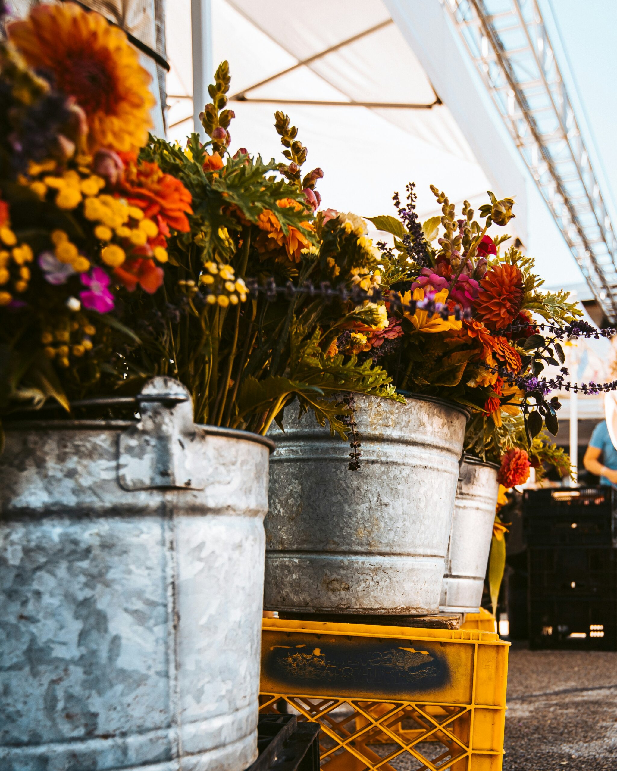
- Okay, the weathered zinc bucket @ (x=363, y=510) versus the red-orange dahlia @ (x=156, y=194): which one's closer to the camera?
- the red-orange dahlia
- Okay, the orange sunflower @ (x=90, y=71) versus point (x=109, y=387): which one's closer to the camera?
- the orange sunflower @ (x=90, y=71)
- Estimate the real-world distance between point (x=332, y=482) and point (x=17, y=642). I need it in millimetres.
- 547 millimetres
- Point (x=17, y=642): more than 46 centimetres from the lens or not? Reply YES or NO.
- YES
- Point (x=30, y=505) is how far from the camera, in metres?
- 0.954 metres
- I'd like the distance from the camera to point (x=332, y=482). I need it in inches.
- 55.4 inches
